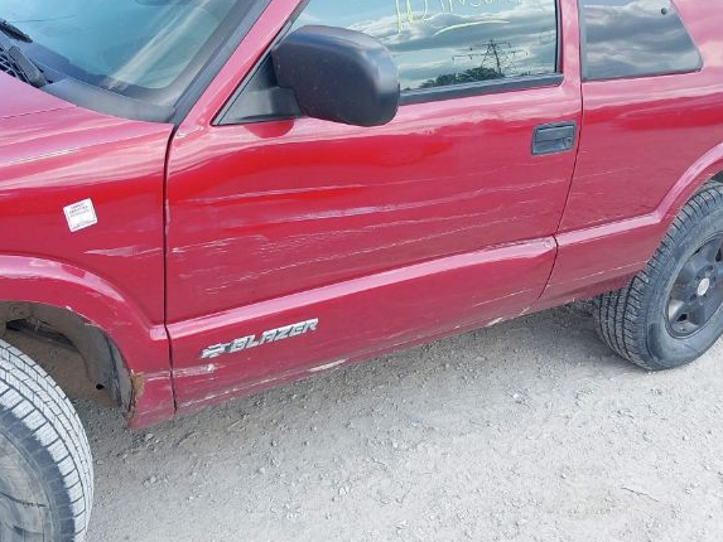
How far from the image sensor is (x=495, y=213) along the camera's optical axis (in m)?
2.72

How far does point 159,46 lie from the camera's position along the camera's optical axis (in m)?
2.19

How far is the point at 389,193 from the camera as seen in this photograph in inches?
95.4

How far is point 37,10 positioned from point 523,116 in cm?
146

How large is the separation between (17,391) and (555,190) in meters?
1.73

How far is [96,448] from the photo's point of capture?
2.90 m

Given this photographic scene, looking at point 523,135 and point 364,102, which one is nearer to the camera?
point 364,102

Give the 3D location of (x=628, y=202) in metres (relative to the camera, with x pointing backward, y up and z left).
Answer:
(-3.10, 0.24, -0.93)

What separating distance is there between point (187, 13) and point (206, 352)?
0.88m

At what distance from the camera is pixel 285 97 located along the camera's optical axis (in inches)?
85.1

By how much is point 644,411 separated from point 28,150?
2535 mm

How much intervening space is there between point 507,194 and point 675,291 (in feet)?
4.08

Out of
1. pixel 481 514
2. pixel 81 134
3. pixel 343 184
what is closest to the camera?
pixel 81 134

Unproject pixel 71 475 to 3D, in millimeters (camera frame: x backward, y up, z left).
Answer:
(-2066, -487, 689)

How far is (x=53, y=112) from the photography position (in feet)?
6.57

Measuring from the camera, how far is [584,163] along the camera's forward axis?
2855 millimetres

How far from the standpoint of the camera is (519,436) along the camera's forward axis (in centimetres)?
322

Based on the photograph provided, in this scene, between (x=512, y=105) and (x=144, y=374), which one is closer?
(x=144, y=374)

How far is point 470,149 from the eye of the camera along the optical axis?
2.53m

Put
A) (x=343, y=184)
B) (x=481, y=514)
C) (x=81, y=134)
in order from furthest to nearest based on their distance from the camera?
(x=481, y=514) > (x=343, y=184) > (x=81, y=134)

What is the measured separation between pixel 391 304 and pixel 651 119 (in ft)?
3.70

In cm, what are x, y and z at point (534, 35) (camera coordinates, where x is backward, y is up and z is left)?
(-270, 72, -53)
